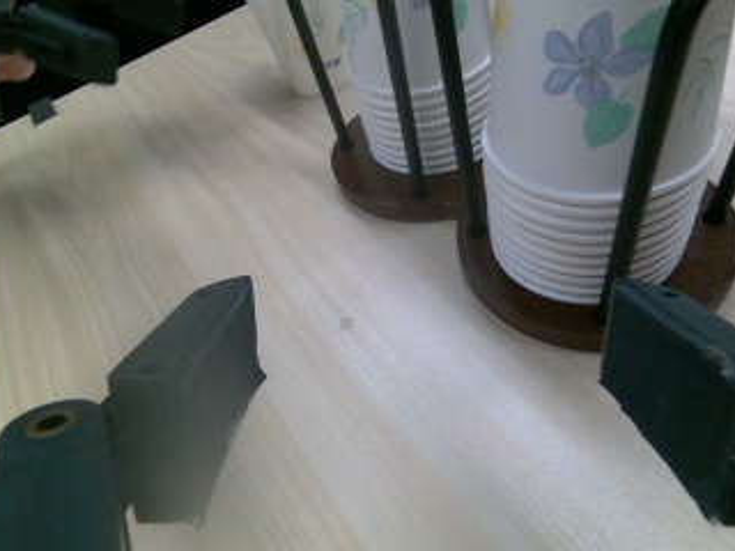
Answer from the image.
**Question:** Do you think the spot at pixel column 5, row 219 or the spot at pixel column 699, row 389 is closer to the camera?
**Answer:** the spot at pixel column 699, row 389

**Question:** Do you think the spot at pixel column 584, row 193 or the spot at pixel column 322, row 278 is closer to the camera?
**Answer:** the spot at pixel column 584, row 193

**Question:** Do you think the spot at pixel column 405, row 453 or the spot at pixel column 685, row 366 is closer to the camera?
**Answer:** the spot at pixel column 685, row 366

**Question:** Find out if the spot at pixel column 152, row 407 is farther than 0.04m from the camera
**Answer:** yes

